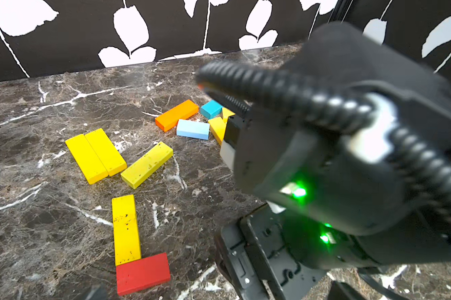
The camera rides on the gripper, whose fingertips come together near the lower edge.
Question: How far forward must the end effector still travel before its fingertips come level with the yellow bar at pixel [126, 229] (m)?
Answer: Roughly 0.168 meters.

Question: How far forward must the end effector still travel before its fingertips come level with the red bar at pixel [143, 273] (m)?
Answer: Roughly 0.123 meters.

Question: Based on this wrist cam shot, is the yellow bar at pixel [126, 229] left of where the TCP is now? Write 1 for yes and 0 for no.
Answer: 1

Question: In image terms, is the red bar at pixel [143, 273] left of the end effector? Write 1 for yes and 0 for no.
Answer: 1

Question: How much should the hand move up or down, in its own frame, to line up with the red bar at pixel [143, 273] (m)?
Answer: Down by 0.141 meters.

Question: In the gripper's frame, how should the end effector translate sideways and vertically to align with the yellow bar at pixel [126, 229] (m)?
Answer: Left by 0.116 meters and down by 0.119 meters.

